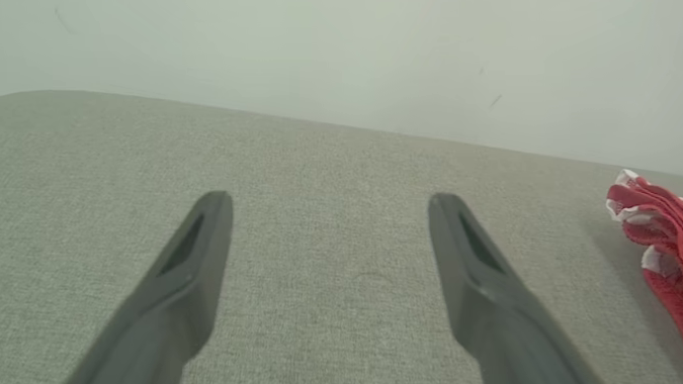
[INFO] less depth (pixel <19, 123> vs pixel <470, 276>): pixel <470, 276>
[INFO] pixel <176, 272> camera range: 8 centimeters
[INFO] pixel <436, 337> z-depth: 26 centimeters
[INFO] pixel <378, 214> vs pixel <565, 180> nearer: pixel <378, 214>
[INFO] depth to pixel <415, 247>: 32 centimeters
